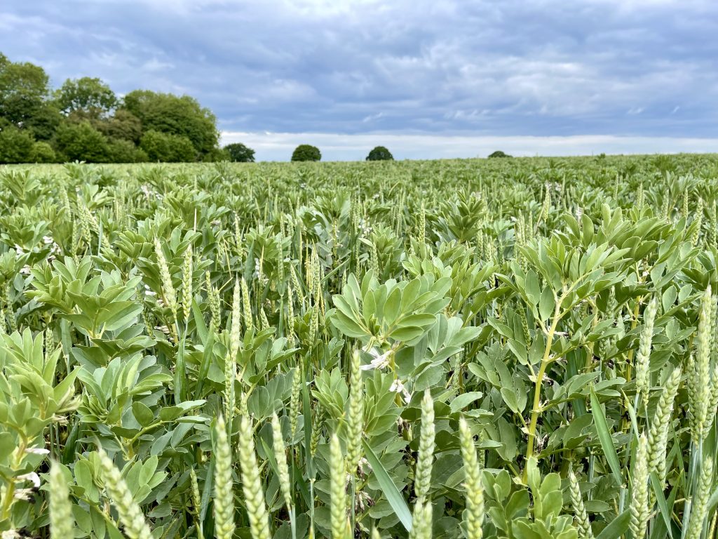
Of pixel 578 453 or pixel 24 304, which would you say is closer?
pixel 578 453

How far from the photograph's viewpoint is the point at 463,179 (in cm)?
851

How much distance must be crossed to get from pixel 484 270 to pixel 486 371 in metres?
0.35

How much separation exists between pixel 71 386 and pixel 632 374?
1841 millimetres

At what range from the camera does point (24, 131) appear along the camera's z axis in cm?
5788

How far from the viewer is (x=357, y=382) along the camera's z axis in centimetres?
76

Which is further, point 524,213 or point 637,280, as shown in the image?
point 524,213

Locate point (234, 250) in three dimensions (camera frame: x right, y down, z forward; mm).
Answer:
(-736, -114, 3051)

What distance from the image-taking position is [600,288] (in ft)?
4.67

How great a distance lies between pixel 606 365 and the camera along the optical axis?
1.85 m

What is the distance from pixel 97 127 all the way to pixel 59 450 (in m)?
76.4

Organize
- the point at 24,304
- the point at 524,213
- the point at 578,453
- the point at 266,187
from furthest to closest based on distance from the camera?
the point at 266,187, the point at 524,213, the point at 24,304, the point at 578,453

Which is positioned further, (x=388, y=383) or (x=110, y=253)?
(x=110, y=253)

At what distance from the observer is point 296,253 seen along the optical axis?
3.64 m

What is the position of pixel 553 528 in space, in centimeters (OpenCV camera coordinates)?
(35, 47, 94)

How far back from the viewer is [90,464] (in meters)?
1.06

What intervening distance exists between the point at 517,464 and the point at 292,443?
2.60ft

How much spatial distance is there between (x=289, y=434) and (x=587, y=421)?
0.78m

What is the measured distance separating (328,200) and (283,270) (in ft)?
3.69

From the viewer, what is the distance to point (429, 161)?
22641 millimetres

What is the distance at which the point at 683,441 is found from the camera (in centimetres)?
164

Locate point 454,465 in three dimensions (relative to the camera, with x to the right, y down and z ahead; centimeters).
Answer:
(23, 48, 127)

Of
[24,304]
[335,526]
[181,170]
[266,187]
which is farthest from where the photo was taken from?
[181,170]
